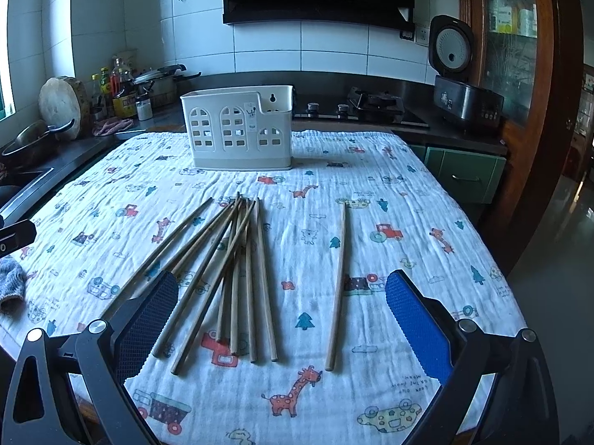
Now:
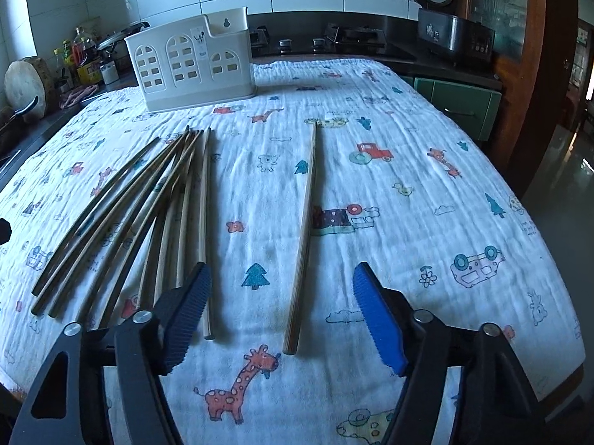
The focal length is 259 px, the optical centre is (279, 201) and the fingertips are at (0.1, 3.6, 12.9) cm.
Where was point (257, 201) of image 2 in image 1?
[303, 267]
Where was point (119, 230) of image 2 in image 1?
[190, 279]
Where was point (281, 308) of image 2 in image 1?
[323, 342]
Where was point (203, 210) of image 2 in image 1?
[263, 271]
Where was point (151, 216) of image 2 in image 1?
[221, 272]
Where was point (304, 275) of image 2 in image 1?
[338, 321]
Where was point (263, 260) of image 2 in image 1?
[309, 310]
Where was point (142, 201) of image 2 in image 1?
[208, 257]
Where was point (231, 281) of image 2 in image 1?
[288, 324]
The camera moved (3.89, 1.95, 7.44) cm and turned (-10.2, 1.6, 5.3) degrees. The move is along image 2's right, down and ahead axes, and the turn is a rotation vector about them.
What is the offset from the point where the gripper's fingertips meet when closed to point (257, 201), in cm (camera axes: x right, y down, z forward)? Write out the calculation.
Same point in image 1: (303, 267)
Lens distortion: small
With the camera's turn undone = (303, 267) rotated by (10.2, -1.6, -5.3) degrees = (299, 217)
Parallax in x = 299 - 257 = 42 px
Pixels from centre = 299 - 279 = 20 px
Depth = (focal length * move right - pixels from centre * move ahead) / parallax = (259 * 3.89 - 20 * 7.44) / 42 = (1007.51 - 148.8) / 42 = 858.71 / 42 = 20.4 cm
Right of the camera = (x - centre x) * depth / focal length = (257 - 279) * 20.4 / 259 = -1.7 cm
Down from the camera = (y - centre y) * depth / focal length = (201 - 201) * 20.4 / 259 = 0.0 cm
From the fingertips = (right, down, depth) - fingertips = (-1.7, 0.0, 20.4) - (0.1, 3.6, 12.9) = (-1.8, -3.6, 7.5) cm
Would the fingertips close on that exact spot? no
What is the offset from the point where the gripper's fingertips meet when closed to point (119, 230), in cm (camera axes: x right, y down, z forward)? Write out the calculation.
Same point in image 1: (190, 279)
Lens distortion: too large to triangulate
Estimated depth ≈ 17.6 cm
Right of the camera ≈ -12.7 cm
Down from the camera ≈ 2.4 cm
From the fingertips = (right, down, depth) - fingertips = (-12.7, 2.4, 17.6) - (0.1, 3.6, 12.9) = (-12.8, -1.2, 4.7) cm
Would the fingertips close on that exact spot? no
